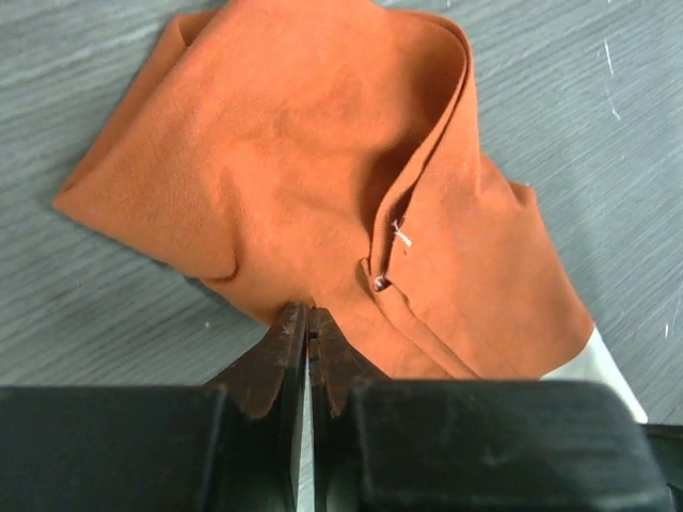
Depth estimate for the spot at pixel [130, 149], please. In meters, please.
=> It's about 0.115 m away.
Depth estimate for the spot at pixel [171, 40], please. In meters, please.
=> It's about 0.119 m away.
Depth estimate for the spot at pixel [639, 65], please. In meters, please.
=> It's about 0.229 m away.
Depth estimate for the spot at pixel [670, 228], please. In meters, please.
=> It's about 0.271 m away.
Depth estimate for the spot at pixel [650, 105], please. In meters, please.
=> It's about 0.239 m away.
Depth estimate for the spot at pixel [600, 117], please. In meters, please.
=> It's about 0.220 m away.
